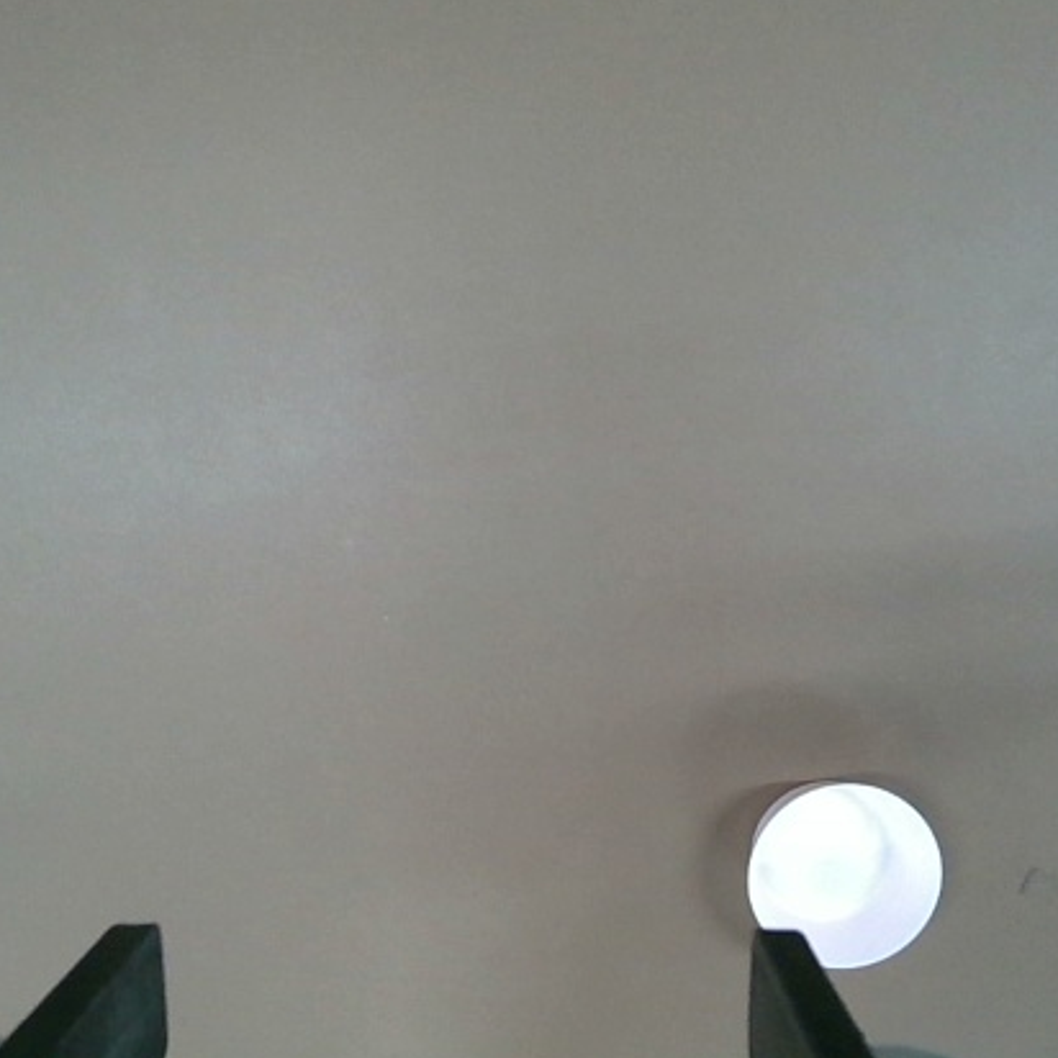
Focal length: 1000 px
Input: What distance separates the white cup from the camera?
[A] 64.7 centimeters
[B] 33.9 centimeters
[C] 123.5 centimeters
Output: A
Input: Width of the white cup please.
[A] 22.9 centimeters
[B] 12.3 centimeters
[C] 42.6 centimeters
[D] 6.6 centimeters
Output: B
